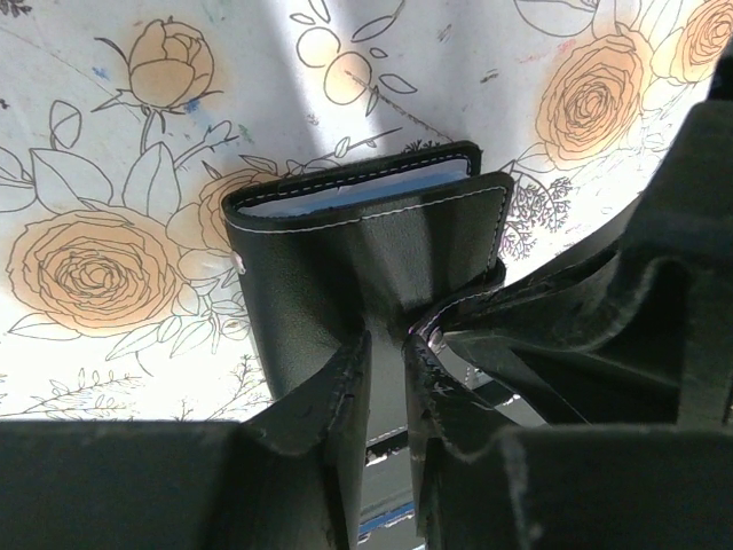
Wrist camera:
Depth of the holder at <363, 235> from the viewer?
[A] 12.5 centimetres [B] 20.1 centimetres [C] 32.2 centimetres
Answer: A
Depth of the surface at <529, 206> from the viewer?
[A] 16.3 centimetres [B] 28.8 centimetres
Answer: A
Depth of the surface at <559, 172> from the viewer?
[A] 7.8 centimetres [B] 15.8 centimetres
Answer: B
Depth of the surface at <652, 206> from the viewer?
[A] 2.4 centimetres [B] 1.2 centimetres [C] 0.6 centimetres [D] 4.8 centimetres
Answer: D
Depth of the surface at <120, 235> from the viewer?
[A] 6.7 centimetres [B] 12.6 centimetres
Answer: B
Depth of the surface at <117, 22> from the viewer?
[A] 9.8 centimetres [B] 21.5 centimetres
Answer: A
